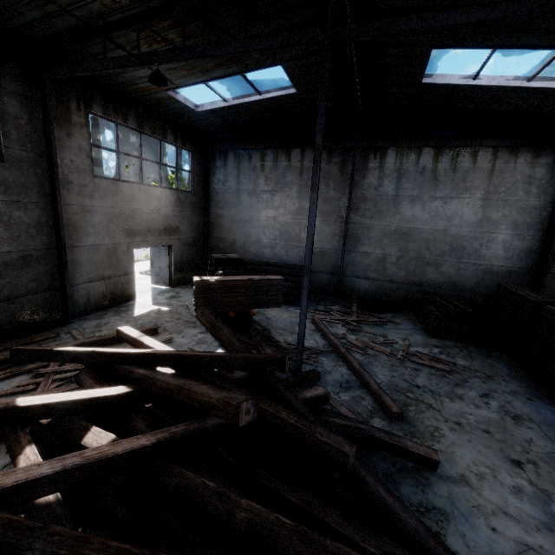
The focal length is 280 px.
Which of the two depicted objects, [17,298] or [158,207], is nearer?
[17,298]

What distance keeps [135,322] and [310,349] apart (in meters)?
6.09

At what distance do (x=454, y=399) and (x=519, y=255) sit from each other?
28.2 feet

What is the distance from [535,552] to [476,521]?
0.62 meters

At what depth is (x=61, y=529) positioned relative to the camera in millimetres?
2307

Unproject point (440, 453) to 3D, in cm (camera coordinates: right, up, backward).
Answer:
(292, -315, -495)

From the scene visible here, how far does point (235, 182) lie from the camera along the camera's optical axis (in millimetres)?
15047

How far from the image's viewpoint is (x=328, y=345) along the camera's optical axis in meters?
8.90

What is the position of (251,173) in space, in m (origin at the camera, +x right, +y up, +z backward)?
(-1.40, 5.52, -14.66)

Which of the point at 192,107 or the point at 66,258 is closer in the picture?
the point at 66,258

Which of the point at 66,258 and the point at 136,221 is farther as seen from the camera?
the point at 136,221

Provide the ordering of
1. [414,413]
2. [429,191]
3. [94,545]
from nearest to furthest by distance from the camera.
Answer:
[94,545]
[414,413]
[429,191]

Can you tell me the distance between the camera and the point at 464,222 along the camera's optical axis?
471 inches

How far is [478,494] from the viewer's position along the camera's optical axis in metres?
4.24

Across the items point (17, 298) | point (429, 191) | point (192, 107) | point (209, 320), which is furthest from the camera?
point (429, 191)

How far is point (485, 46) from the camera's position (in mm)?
6914

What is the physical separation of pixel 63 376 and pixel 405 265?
13.1 m

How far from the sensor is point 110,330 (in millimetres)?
8883

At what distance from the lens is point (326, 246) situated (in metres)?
14.1

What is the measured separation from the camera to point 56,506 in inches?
112

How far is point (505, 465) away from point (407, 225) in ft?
32.5

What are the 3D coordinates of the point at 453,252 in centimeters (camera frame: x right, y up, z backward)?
(779, 110, -1230)

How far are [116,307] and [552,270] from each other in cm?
1704
